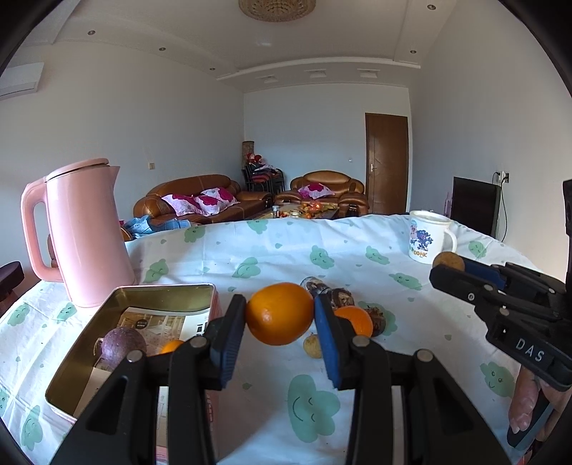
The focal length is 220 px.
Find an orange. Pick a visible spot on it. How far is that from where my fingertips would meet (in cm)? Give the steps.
Where the fingertips would meet: at (279, 301), depth: about 13.1 cm
Orange: at (281, 310), depth: about 10.5 cm
Ahead = object depth - fingertip depth = 10.5 - 13.1 = -2.6 cm
Right of the fingertips: about 0.1 cm
Down from the fingertips: about -0.2 cm
Total distance = sqrt(ahead^2 + right^2 + down^2) = sqrt((-2.6)^2 + 0.1^2 + (-0.2)^2) = 2.6 cm
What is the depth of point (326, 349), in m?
0.084
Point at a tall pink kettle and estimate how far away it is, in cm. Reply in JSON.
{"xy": [98, 272], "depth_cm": 24.3}
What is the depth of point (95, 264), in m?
0.239
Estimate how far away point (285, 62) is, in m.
2.809
